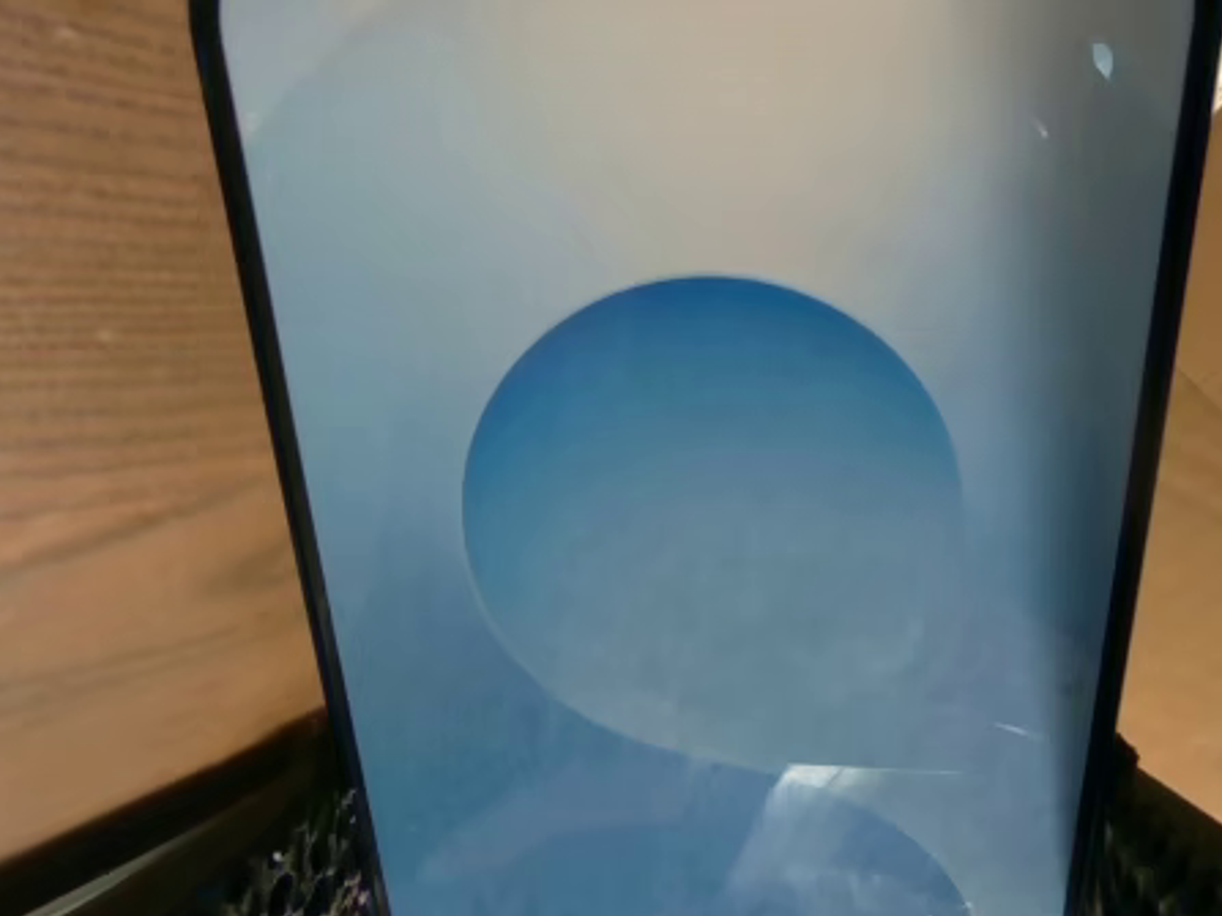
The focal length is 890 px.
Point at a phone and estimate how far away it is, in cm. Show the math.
Position in the image: (712, 269)
Edge pixels: (288, 492), (1149, 492)
Apparent size = 1149 − 288 = 861 px
Physical size ≈ 7.7 cm
Depth = focal length × physical size ÷ apparent size = 890 × 7.7 ÷ 861 = 8.0 cm
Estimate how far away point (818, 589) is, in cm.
8.1
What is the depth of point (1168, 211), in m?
0.071
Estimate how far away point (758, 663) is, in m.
0.083
